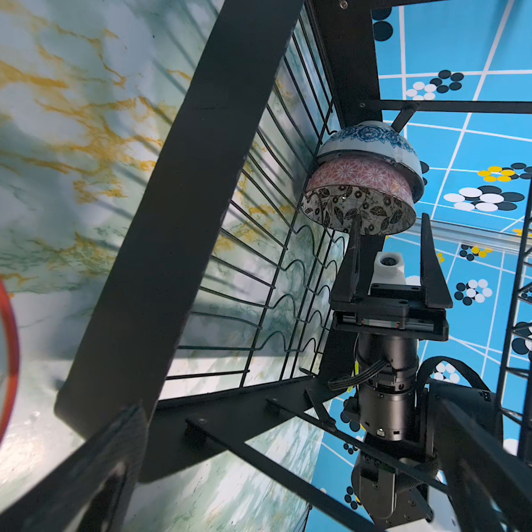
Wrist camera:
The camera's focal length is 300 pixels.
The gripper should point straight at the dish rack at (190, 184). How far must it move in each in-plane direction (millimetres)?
Left 42 mm; up 53 mm.
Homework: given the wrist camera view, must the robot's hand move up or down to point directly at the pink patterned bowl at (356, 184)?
Up.
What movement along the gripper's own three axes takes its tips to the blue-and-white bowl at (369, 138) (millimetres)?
Right 79 mm; up 50 mm; forward 231 mm.
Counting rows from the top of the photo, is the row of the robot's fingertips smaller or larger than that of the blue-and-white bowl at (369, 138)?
Larger.
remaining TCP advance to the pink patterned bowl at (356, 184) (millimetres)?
Around 201 mm.
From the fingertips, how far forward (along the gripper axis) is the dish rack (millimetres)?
Around 70 mm.
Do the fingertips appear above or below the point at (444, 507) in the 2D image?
Above.
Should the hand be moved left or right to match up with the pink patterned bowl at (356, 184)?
Right.
